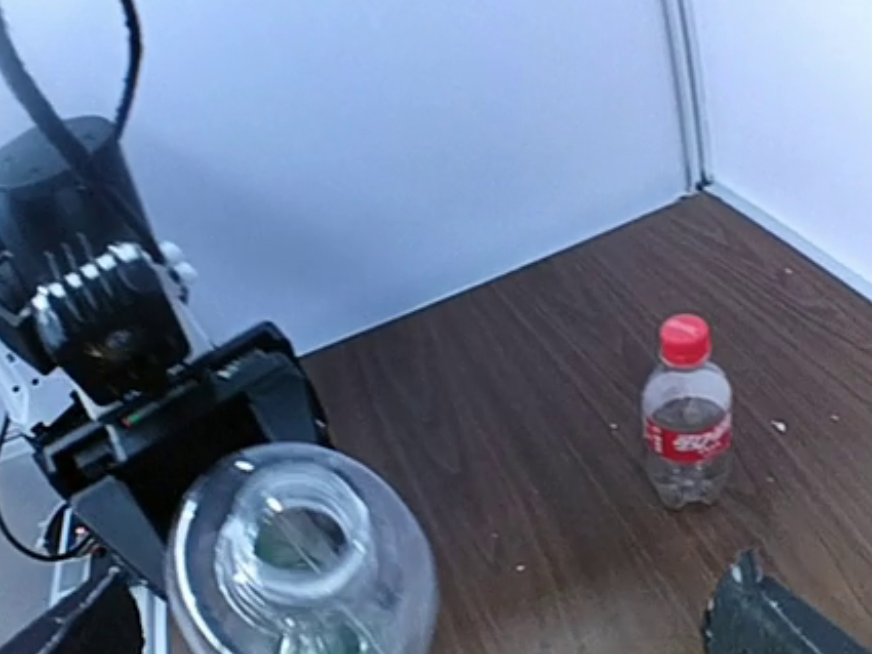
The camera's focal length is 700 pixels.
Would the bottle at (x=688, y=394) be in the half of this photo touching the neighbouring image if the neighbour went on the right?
yes
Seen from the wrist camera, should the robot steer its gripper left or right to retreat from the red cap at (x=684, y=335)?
left
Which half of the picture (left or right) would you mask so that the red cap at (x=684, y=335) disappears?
right
